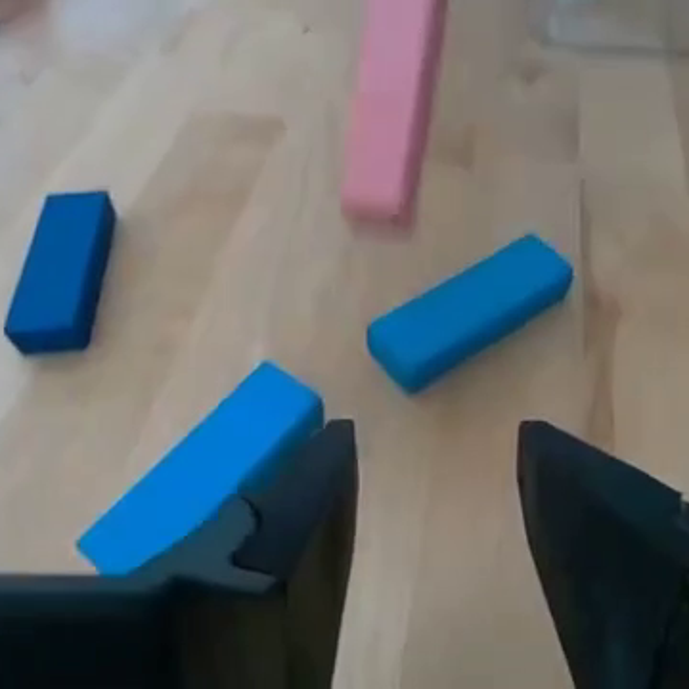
- the pink bar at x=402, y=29 sideways correction: left: 4 millimeters
- tool tip to the pink bar along axis: 51 millimeters
- the blue block at x=483, y=303 left/right from fingers: right: 26 millimeters
- Wrist camera up/down from the tool axis toward the pink bar: up
